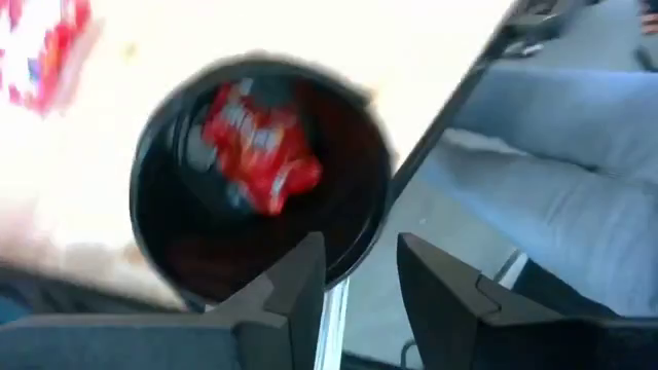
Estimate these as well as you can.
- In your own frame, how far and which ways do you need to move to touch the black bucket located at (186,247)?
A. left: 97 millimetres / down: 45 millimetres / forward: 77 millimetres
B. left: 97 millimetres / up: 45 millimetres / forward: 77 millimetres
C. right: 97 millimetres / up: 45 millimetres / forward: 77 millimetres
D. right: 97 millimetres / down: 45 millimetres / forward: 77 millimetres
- A
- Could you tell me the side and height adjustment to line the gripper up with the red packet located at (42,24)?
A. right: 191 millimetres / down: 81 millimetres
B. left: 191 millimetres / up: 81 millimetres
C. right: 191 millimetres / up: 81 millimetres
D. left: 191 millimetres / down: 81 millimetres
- B
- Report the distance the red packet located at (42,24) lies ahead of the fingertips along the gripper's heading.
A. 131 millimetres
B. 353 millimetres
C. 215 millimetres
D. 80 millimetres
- A
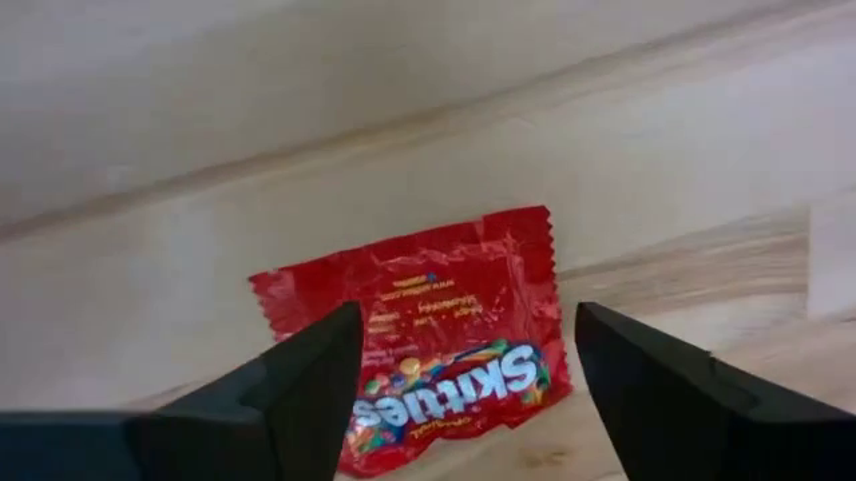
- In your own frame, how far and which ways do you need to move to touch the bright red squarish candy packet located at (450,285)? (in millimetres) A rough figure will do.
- left: 5 millimetres / up: 3 millimetres / forward: 14 millimetres
